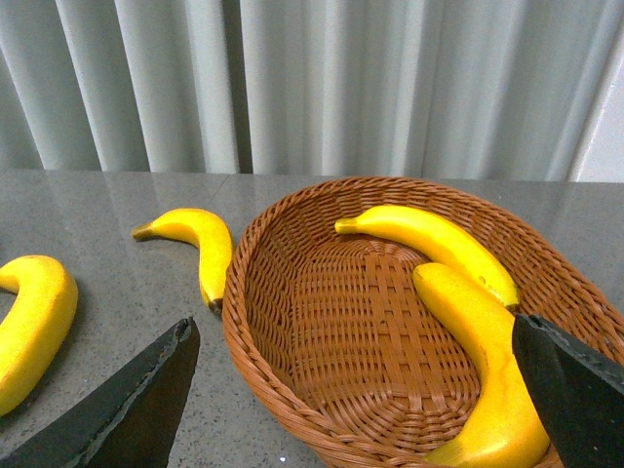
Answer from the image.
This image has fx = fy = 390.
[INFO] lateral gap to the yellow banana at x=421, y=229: 99 millimeters to the right
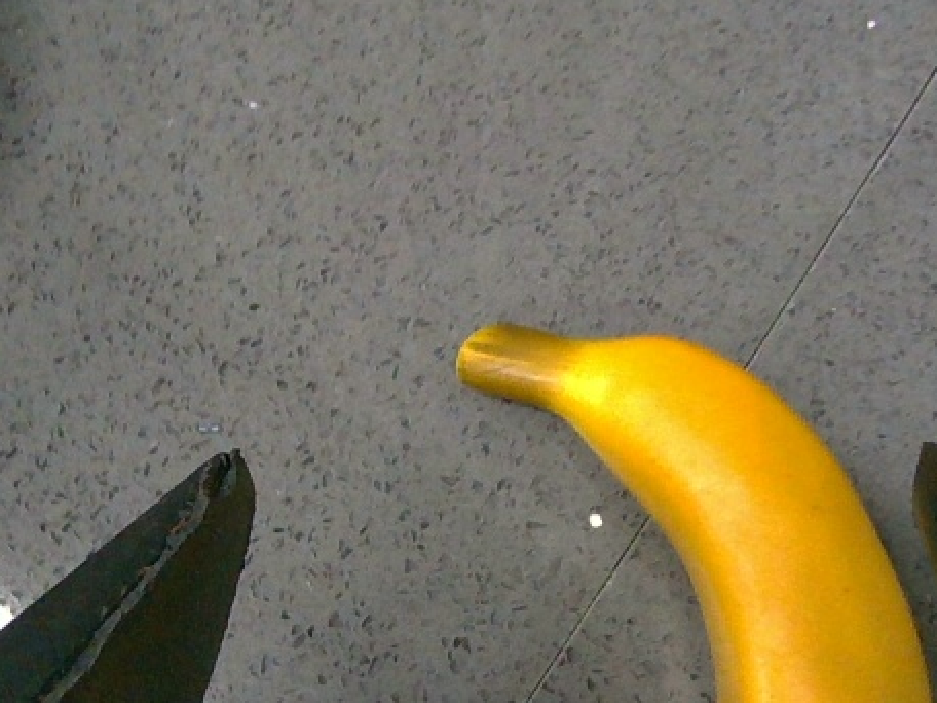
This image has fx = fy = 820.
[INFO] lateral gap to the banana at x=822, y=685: 50 millimeters to the right
